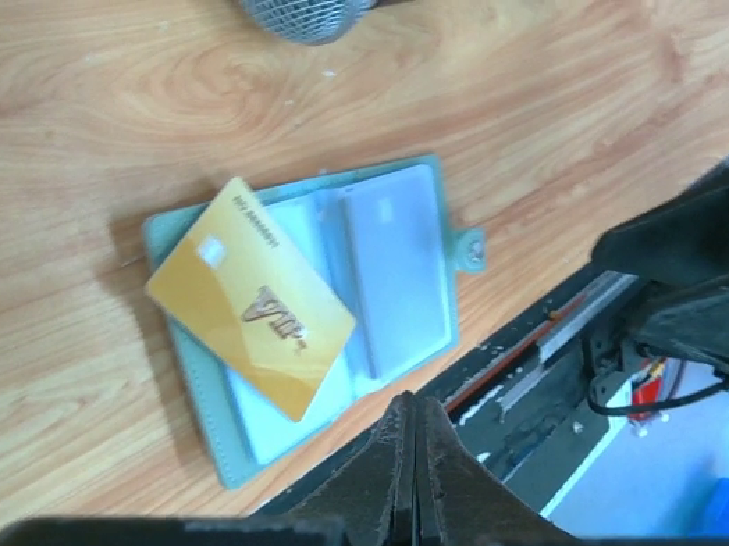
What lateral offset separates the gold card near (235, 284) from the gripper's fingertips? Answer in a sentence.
The lateral offset of the gold card near (235, 284) from the gripper fingertips is 6.5 cm to the left.
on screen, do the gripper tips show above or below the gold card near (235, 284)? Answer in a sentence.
The gripper tips appear below the gold card near (235, 284) in the picture.
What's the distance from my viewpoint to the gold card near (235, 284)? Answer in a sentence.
The camera is separated from the gold card near (235, 284) by 21.4 cm.
